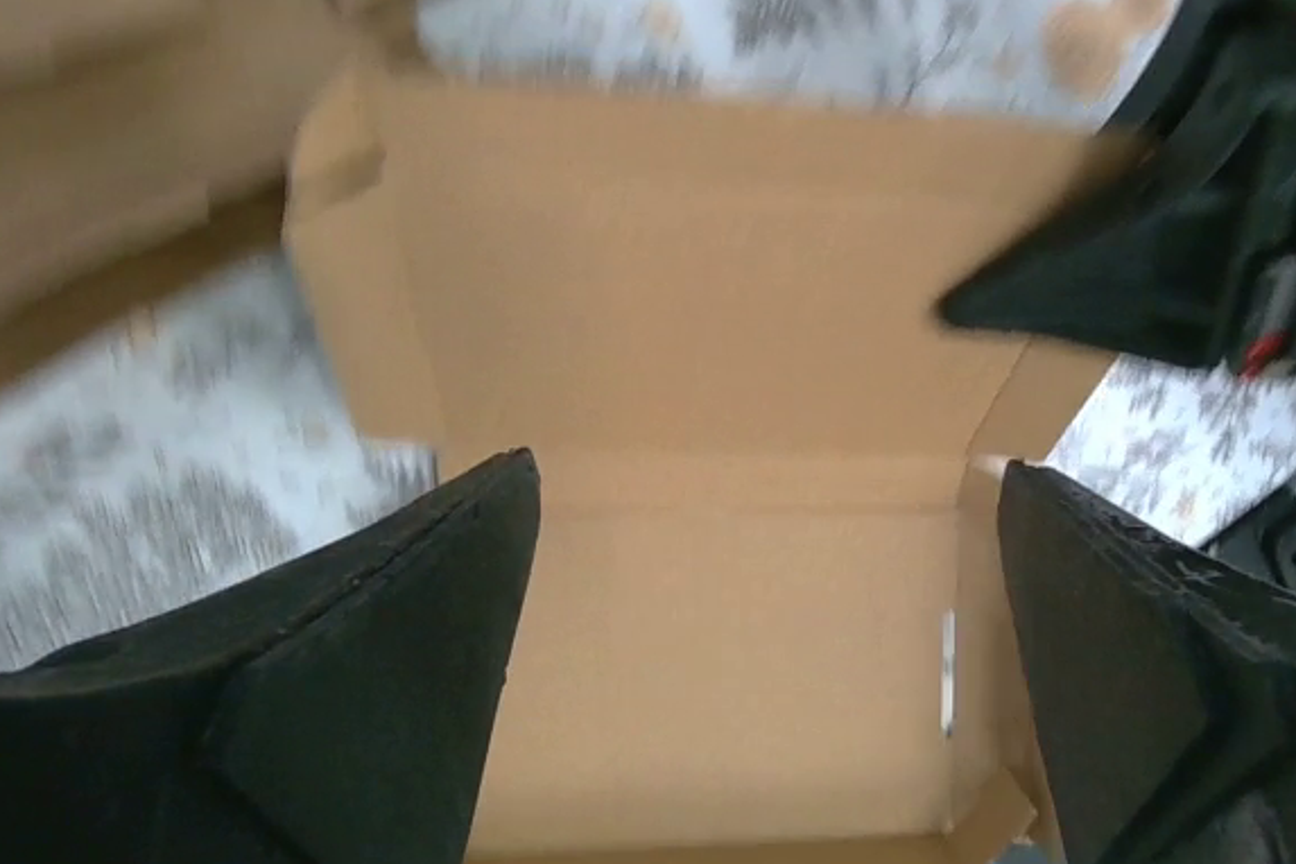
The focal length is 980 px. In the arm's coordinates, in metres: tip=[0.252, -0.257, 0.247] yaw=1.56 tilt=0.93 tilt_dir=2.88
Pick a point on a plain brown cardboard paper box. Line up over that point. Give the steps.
Plain brown cardboard paper box: pixel (625, 277)
Going straight down, the gripper lands at: (587, 423)
Error right in the image: about 0.003 m
Error up in the image: about 0.045 m
Image right, in the arm's axes = (cos(yaw), sin(yaw)) = (cos(1.56), sin(1.56)) = (0.011, 1.000)
Image up, in the arm's axes = (-sin(yaw), cos(yaw)) = (-1.000, 0.011)
Move = error right * image right + error up * image up = 0.003 * (0.011, 1.000) + 0.045 * (-1.000, 0.011) = (-0.045, 0.003) m
Goal = tip + move = (0.252, -0.257) + (-0.045, 0.003) = (0.207, -0.254) m
Distance to move = sqrt((-0.045)^2 + 0.003^2) = 0.045 m
Lined up before the move (within 0.02 m)? 0.045 >= 0.02, so no
